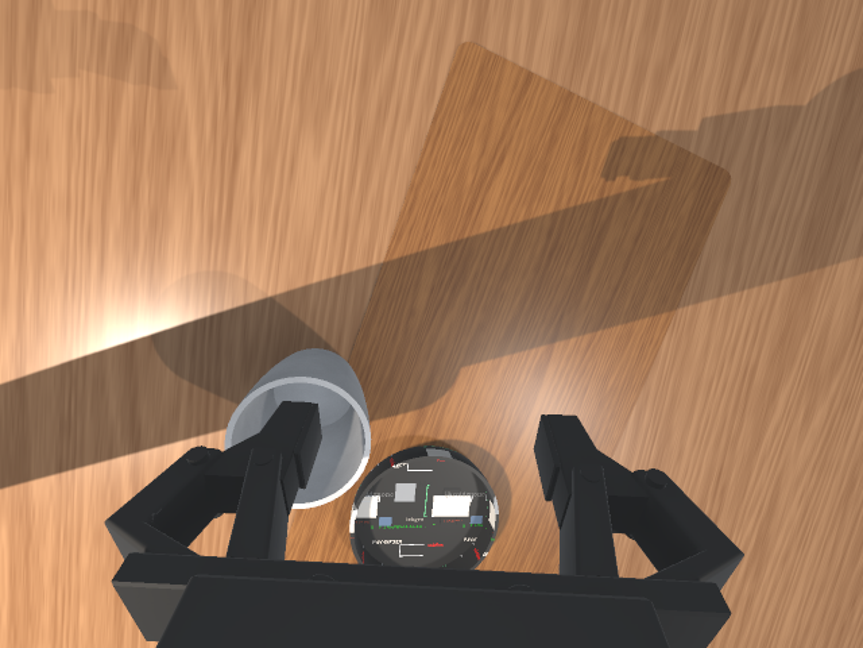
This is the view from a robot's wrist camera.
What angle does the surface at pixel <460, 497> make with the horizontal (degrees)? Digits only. 0
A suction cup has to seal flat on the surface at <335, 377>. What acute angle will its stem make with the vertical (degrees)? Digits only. 89
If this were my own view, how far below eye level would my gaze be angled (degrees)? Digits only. 76
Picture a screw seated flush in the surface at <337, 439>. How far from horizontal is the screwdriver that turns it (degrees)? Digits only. 6
